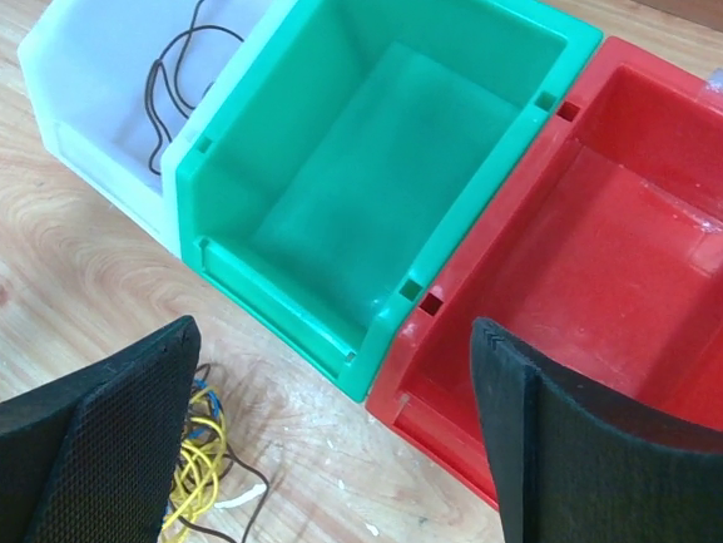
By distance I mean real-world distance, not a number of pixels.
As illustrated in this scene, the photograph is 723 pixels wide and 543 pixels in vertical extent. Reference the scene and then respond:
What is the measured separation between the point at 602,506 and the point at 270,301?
20.2 centimetres

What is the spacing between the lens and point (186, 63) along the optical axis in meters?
0.337

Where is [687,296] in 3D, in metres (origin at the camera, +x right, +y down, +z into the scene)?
(0.153, 0.012, 0.252)

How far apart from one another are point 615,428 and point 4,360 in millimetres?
372

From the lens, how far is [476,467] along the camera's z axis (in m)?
0.226

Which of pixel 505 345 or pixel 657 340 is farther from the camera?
pixel 657 340

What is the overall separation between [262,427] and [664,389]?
200mm

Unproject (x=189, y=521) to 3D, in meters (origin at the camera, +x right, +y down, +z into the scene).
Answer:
(-0.092, 0.134, 0.289)

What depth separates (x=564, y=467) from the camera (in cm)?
8.3

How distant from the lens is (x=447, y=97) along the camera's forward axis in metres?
0.293

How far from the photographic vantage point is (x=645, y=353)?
0.829 ft

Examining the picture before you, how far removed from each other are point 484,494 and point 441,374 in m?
0.061

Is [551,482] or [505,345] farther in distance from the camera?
[505,345]

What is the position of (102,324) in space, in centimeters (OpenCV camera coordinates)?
(-15.7, 3.2, 32.4)

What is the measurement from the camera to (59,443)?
0.078 m

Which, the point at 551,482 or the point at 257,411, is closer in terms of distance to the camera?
the point at 551,482

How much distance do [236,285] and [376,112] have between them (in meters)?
0.124

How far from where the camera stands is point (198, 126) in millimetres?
237

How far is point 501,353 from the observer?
4.63 inches

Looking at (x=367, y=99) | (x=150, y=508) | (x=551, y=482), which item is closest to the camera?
(x=551, y=482)

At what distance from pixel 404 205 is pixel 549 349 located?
0.341 feet

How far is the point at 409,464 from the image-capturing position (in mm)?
272

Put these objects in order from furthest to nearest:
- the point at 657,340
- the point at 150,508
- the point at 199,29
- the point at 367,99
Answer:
1. the point at 199,29
2. the point at 367,99
3. the point at 657,340
4. the point at 150,508
